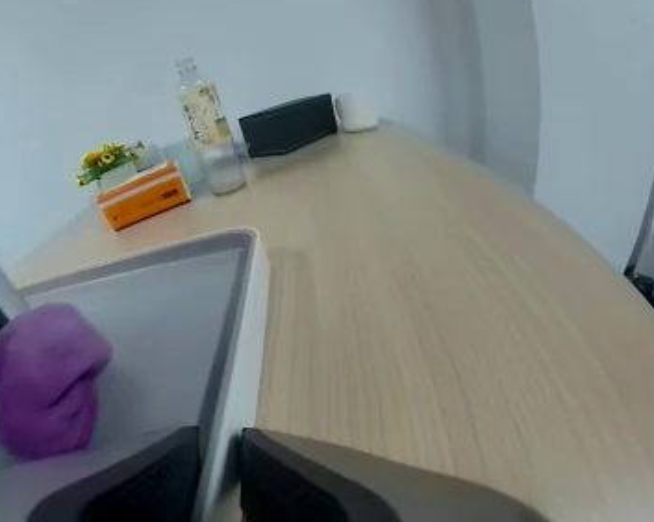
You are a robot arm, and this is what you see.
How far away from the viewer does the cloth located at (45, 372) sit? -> About 74 millimetres.
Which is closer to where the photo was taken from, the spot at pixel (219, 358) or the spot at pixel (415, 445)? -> The spot at pixel (415, 445).
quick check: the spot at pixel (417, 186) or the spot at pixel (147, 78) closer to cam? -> The spot at pixel (417, 186).
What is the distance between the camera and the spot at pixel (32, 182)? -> About 664 millimetres.
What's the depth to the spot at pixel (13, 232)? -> About 709 millimetres.
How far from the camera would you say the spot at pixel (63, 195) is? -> About 730 millimetres.
